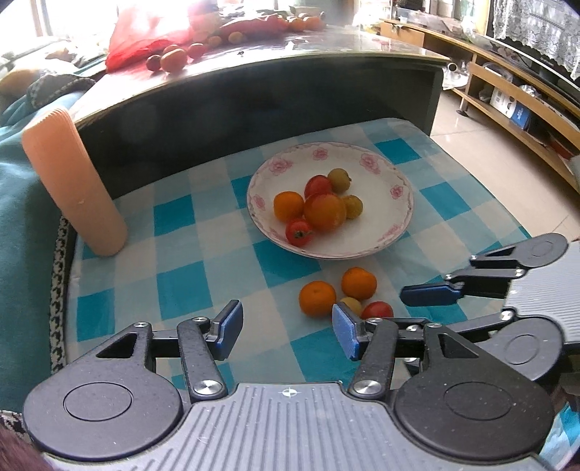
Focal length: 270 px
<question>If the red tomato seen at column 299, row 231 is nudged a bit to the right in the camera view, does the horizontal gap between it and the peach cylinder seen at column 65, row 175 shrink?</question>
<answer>no</answer>
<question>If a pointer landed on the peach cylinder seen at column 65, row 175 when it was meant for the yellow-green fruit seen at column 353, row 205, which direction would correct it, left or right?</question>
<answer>right</answer>
